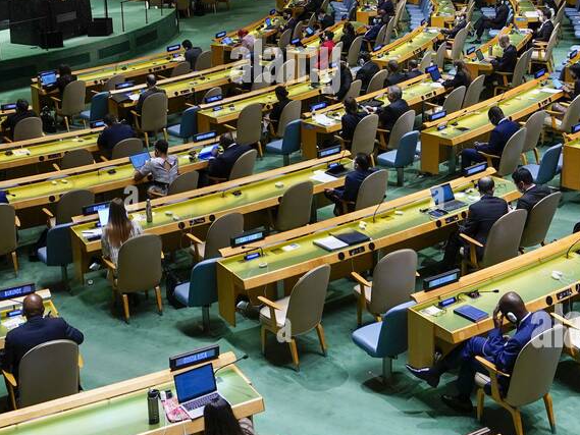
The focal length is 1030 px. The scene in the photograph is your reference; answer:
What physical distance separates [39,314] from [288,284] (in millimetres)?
2338

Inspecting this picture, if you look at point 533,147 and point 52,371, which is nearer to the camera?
point 52,371

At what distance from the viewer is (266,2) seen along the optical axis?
2869cm

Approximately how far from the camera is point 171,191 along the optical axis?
11.0m

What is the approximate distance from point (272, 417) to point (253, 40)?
11604mm

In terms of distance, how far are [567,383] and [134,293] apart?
13.6 feet

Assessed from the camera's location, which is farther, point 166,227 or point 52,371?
point 166,227

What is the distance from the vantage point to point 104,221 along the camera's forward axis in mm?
9607

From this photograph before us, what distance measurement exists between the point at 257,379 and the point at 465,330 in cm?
180

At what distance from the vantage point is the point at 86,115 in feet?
54.7

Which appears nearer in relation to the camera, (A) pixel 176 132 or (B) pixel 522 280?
(B) pixel 522 280

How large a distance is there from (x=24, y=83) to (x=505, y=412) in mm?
14124

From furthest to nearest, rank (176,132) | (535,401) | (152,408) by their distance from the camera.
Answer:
(176,132) → (535,401) → (152,408)

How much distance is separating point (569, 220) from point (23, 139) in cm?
693

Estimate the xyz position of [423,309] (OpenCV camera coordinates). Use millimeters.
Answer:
(978, 664, 7676)

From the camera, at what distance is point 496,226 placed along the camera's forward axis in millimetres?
9140

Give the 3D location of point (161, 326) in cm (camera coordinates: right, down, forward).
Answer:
(-114, 96, 932)

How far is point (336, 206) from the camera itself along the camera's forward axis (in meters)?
10.7

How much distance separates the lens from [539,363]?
6.99 m

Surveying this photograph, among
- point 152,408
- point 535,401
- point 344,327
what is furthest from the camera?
point 344,327

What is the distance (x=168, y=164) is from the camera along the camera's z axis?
10.9 m

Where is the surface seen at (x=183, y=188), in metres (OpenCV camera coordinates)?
(-1.13, -0.31, 11.07)

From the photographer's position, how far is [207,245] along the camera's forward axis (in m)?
9.43
